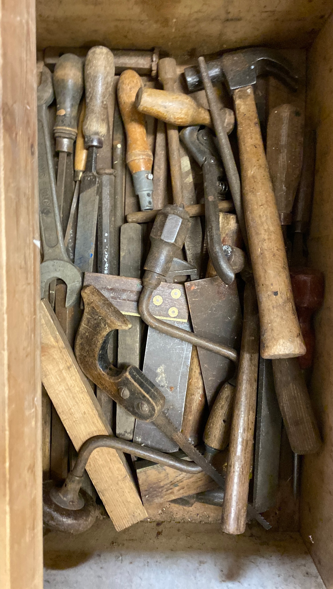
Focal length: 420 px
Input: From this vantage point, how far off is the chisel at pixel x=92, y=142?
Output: 43.8 cm
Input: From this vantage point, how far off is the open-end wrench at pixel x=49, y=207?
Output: 43.5 cm
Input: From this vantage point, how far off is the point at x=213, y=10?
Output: 40.1 cm
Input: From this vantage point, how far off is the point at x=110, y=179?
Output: 44.8 cm
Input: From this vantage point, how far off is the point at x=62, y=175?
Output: 45.2 cm
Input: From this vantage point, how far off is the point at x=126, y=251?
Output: 44.6 cm
